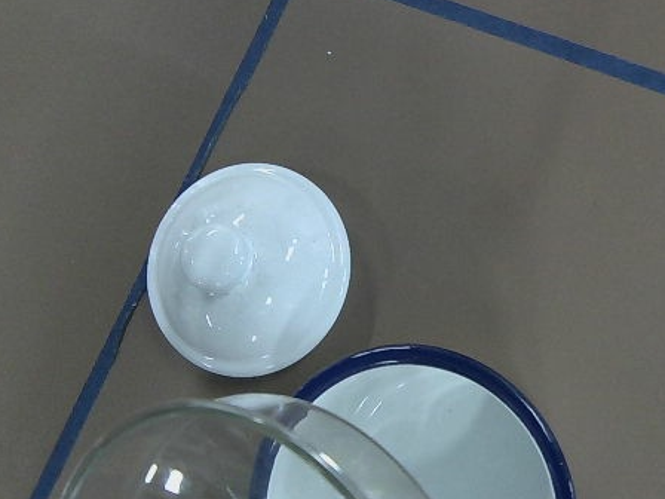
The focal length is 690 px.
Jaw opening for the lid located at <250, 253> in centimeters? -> ~10.1 centimeters
